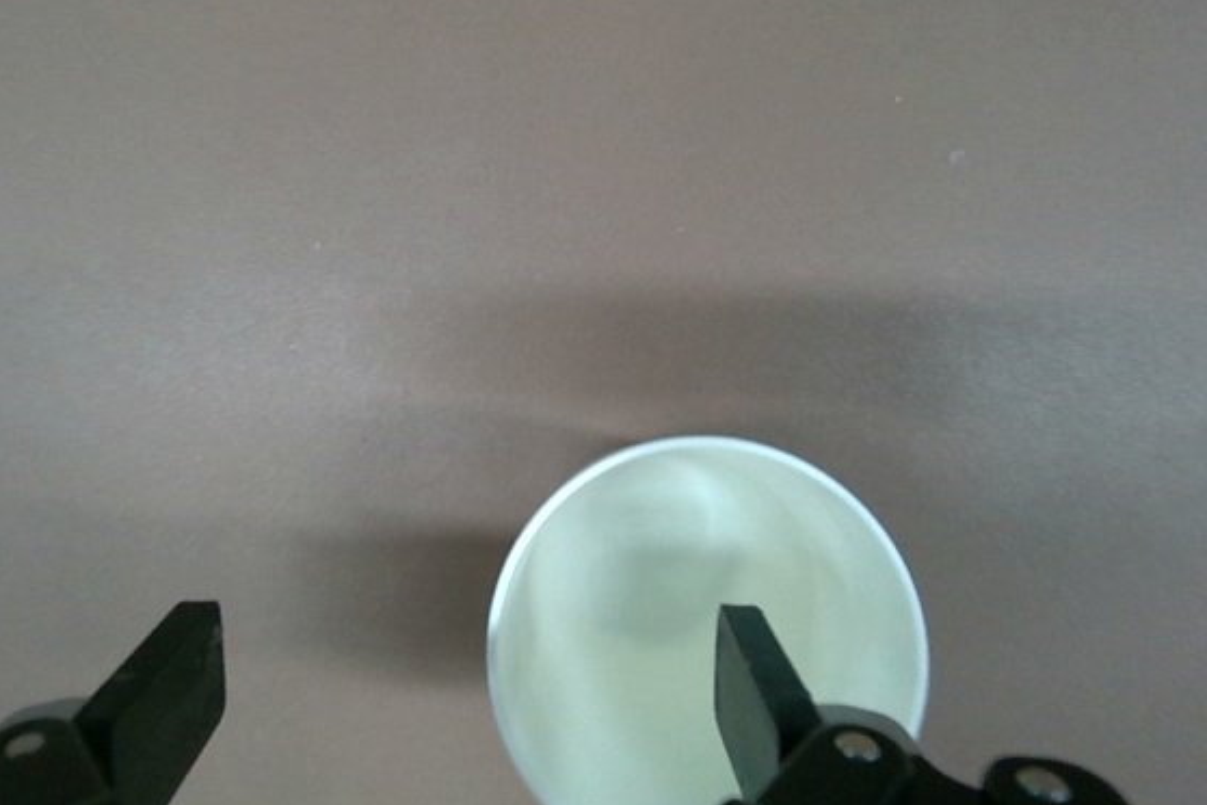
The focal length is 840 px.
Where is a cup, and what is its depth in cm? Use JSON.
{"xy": [675, 529], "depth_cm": 22.6}
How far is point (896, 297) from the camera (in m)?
0.23
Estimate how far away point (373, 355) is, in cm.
22.9
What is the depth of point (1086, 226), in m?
0.23
